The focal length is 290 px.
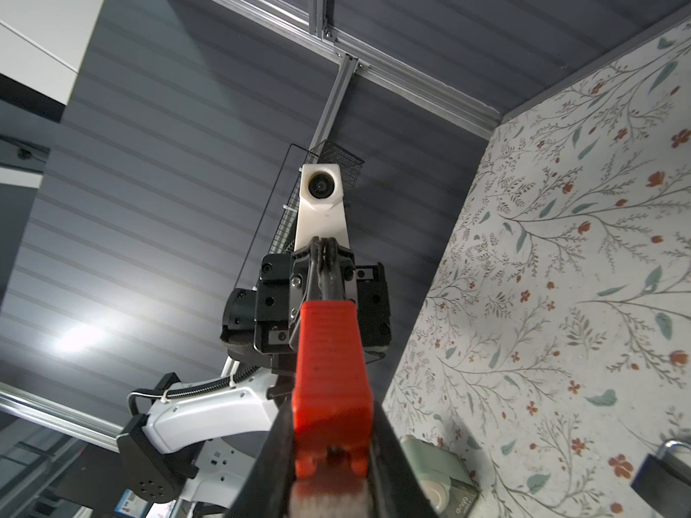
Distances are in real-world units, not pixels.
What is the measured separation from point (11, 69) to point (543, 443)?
245.0 centimetres

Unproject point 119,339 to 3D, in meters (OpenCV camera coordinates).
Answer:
(-0.552, 0.183, 0.688)

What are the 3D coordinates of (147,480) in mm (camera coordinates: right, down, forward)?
(-252, 263, 362)

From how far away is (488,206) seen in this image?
585 millimetres

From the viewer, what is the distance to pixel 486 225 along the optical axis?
0.57 metres

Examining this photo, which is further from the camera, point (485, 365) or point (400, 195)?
point (400, 195)

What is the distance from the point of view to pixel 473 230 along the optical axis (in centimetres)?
60.4

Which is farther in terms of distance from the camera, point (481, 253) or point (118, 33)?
point (118, 33)

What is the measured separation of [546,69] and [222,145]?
67.3 centimetres

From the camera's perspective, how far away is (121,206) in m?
0.66

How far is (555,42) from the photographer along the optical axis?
0.48 meters

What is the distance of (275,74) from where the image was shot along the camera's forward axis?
26.32 inches

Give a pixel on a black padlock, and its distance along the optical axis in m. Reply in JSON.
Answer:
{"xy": [673, 475], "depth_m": 0.214}

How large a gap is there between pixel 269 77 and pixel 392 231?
1.483 ft

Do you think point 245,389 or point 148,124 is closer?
point 245,389

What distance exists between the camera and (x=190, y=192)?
674 millimetres

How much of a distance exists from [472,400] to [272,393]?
0.975 feet

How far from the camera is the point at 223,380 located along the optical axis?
350mm
